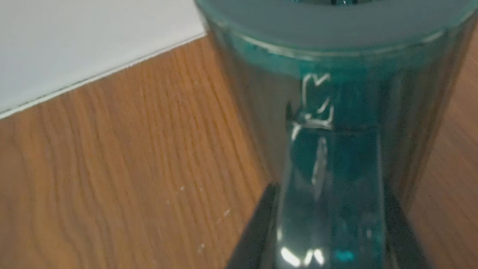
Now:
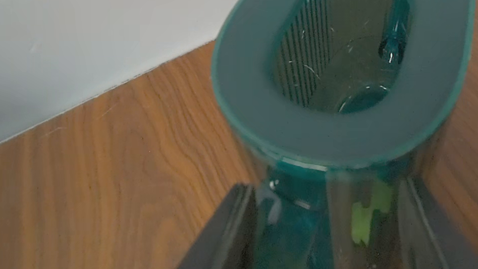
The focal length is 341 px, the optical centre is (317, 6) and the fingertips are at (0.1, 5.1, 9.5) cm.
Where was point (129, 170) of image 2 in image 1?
out of view
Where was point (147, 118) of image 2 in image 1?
[24, 175]
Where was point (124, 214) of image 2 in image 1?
out of view
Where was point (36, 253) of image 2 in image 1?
out of view
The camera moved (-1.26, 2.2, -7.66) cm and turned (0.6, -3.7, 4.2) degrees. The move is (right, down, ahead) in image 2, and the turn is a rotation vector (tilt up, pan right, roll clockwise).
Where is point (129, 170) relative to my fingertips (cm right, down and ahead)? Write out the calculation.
In image 1: out of view, so can't triangulate
Depth by eye ≈ 27.0 cm
Right of the camera ≈ -15.0 cm
Down from the camera ≈ 12.2 cm
From the fingertips = (right, down, depth) - fingertips = (-15.0, 12.2, 27.0) - (0.1, 5.1, 9.5) = (-15.1, 7.1, 17.5) cm
Between the fingers? no
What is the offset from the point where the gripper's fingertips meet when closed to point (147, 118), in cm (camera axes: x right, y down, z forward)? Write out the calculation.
In image 1: (24, 175)
Lens distortion: small
Corrected for the turn = (24, 175) rotated by (-0.6, 3.7, -4.2) degrees = (71, 190)
Disparity in x = 71 - 147 = -76 px
Pixels from centre = 71 - 317 = -246 px
Depth = (focal length * move right - pixels from centre * move ahead) / disparity = (341 * (-1.26) - (-246) * (-7.66)) / (-76) = (-429.66 - 1884.36) / (-76) = -2314.02 / (-76) = 30.4 cm
Right of the camera ≈ -15.3 cm
Down from the camera ≈ 9.4 cm
From the fingertips = (right, down, depth) - fingertips = (-15.3, 9.4, 30.4) - (0.1, 5.1, 9.5) = (-15.4, 4.3, 20.9) cm
Between the fingers? no
